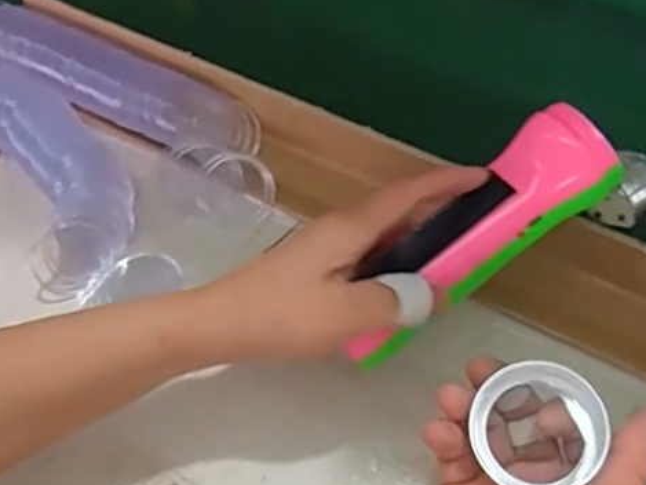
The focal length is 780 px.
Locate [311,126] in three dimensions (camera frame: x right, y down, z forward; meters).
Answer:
(-0.007, -0.071, 0.481)

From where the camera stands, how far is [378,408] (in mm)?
423

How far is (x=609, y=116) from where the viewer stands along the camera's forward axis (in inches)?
20.91

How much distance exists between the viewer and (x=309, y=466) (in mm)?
414

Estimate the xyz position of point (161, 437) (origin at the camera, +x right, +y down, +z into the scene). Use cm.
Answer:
(-8.9, 10.8, 43.0)

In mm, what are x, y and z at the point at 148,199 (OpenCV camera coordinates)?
(-112, -27, 498)

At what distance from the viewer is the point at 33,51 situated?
20.62 inches

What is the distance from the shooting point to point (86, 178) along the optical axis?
1.530ft

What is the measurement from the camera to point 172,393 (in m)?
0.44

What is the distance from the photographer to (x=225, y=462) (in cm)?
41.9

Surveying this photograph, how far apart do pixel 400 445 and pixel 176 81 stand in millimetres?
263

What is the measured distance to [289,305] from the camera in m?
0.35

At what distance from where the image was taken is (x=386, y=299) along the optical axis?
1.139 feet

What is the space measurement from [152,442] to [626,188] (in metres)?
0.29
